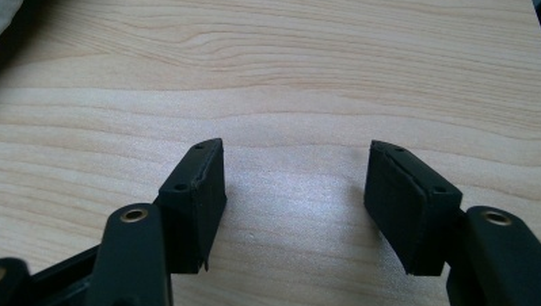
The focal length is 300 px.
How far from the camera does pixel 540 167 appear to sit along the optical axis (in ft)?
0.377

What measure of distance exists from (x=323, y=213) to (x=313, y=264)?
0.018 m

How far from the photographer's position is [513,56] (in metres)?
0.146

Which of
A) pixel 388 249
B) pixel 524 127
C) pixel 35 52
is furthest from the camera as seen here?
pixel 35 52

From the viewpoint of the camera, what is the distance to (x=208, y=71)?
5.47 inches

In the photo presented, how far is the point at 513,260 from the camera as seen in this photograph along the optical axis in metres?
0.053

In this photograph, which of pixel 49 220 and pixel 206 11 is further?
pixel 206 11

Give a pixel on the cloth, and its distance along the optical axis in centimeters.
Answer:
(0, 18), 12.6 centimeters

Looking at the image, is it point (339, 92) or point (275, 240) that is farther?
point (339, 92)

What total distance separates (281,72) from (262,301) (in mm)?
97

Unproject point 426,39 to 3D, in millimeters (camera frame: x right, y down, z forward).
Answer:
(81, -59, 151)

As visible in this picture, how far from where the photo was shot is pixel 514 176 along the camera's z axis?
113 millimetres

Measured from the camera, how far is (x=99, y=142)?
0.391 feet

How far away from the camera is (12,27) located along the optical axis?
0.153 meters

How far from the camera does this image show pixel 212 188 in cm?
7.9

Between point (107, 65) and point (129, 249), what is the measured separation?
117 mm

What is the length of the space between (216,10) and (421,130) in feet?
0.402

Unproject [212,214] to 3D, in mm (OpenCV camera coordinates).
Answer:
(-16, 16, 79)
